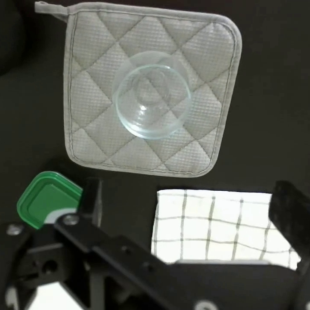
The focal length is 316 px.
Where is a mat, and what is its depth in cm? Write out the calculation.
Location: (143, 158)
Endpoints: (63, 82), (230, 99)
Size in pixels = √((230 − 63)² + (99 − 82)²) = 168 px
True size ≈ 21.2 cm
Depth = focal length × true size / size in pixels = 316 × 21.2 / 168 = 39.9 cm
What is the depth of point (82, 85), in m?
0.399
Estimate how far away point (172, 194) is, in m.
0.453
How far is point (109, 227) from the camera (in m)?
0.486
